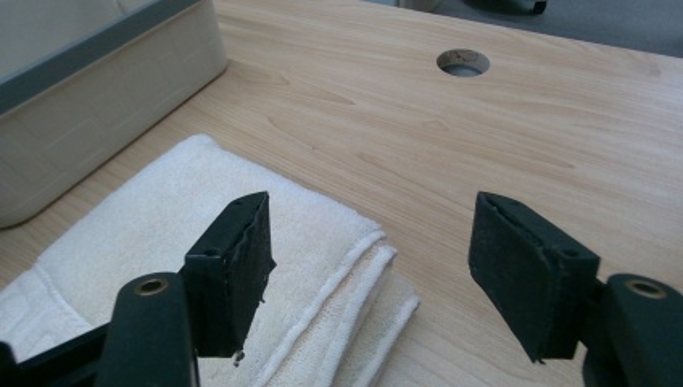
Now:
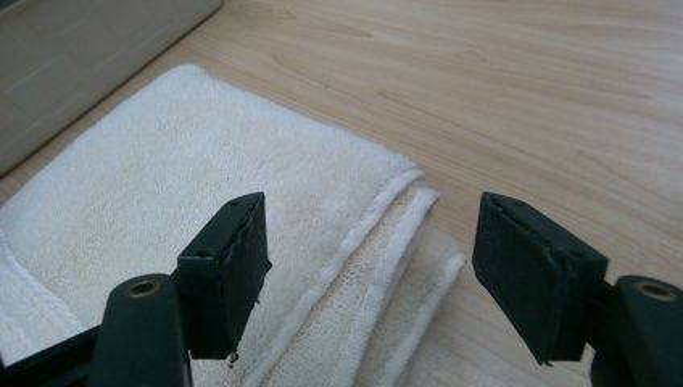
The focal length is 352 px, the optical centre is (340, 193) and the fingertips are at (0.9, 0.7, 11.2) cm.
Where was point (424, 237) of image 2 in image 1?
[386, 283]
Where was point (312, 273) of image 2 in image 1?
[297, 312]
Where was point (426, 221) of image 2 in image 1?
[386, 272]
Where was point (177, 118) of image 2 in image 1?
[193, 183]
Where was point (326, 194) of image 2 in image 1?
[309, 249]
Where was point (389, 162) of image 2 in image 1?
[358, 225]
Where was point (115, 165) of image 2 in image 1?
[143, 221]
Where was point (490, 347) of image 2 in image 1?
[438, 373]
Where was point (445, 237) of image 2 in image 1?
[403, 283]
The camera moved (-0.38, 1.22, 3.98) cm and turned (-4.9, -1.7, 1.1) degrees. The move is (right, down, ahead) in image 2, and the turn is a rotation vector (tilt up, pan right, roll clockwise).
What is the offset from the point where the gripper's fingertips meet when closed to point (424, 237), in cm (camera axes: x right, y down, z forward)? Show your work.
Match in image 1: (386, 283)
Lens distortion: small
Without the rotation = (386, 283) rotated by (4.9, 1.7, -1.1) degrees = (397, 251)
Parallax in x = 397 − 424 = -27 px
Pixels from centre = 397 − 340 = 57 px
Depth = (focal length × move right − pixels from centre × move ahead) ÷ parallax = (352 × (-0.38) − 57 × 3.98) ÷ (-27) = (-133.76 − 226.86) ÷ (-27) = -360.62 ÷ (-27) = 13.4 cm
Right of the camera = (x − centre x) × depth ÷ focal length = (424 − 340) × 13.4 ÷ 352 = 3.2 cm
Down from the camera = (y − centre y) × depth ÷ focal length = (237 − 193) × 13.4 ÷ 352 = 1.7 cm
From the fingertips = (right, down, depth) − fingertips = (3.2, 1.7, 13.4) − (0.9, 0.7, 11.2) = (2.3, 1.0, 2.2) cm
Between the fingers? no
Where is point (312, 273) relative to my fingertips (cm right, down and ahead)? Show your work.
Match in image 1: (297, 312)
Lens distortion: small
Without the rotation = (297, 312) rotated by (4.9, 1.7, -1.1) degrees = (310, 280)
Parallax in y = 280 − 273 = 7 px, too small to triangulate
Estimated depth ≈ 11.4 cm
Right of the camera = (x − centre x) × depth ÷ focal length = (312 − 340) × 11.4 ÷ 352 = -0.9 cm
Down from the camera = (y − centre y) × depth ÷ focal length = (273 − 193) × 11.4 ÷ 352 = 2.6 cm
From the fingertips = (right, down, depth) − fingertips = (-0.9, 2.6, 11.4) − (0.9, 0.7, 11.2) = (-1.8, 1.9, 0.2) cm
Between the fingers? no
